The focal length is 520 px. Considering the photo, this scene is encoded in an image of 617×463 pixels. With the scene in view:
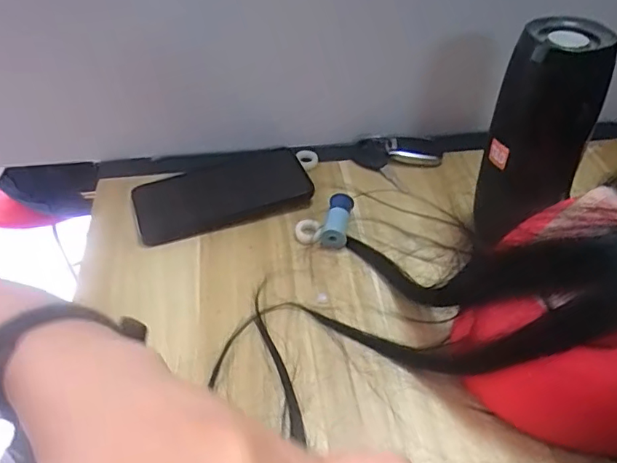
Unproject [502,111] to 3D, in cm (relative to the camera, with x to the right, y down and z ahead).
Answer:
(14.8, -9.2, 39.7)

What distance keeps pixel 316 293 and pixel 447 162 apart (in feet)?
0.710

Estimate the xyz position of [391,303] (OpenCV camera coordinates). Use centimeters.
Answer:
(6.5, 5.7, 41.1)

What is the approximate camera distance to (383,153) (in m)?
0.532

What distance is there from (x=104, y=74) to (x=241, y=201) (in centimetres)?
18.7

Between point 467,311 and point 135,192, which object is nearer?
point 467,311

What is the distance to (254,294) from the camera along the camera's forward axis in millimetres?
416

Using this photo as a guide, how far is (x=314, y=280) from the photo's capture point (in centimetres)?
42.9

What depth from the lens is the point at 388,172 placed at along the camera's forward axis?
520mm

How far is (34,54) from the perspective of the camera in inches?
14.06

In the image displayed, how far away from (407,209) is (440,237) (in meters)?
0.044

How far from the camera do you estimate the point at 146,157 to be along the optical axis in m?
0.549

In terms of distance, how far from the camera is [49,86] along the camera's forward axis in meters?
0.407

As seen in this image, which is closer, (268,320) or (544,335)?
(544,335)

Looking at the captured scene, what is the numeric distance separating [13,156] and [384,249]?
377 millimetres

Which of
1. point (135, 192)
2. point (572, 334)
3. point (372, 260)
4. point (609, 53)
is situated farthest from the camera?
point (135, 192)

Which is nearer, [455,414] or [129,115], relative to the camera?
[455,414]

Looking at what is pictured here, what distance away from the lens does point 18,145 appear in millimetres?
499

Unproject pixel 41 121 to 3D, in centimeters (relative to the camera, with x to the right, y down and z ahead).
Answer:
(-23.8, -9.8, 46.5)

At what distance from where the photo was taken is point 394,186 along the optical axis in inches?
20.03

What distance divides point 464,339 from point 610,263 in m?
0.103

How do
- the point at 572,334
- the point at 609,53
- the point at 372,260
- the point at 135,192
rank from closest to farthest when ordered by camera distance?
the point at 572,334 → the point at 609,53 → the point at 372,260 → the point at 135,192

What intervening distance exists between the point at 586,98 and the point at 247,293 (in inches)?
11.21
